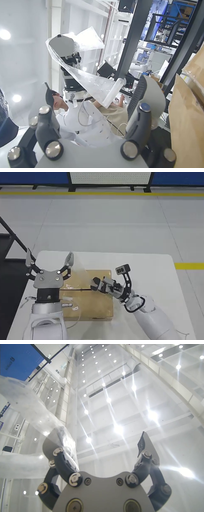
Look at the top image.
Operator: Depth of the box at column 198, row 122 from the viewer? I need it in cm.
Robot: 15.1 centimetres
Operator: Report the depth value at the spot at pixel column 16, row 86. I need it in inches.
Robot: 127.4 inches
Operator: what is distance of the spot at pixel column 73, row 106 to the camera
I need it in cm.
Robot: 31.5 centimetres
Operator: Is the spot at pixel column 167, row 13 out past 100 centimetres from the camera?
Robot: Yes
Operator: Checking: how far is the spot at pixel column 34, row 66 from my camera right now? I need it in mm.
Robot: 3472 millimetres
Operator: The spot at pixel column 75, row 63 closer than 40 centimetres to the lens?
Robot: Yes
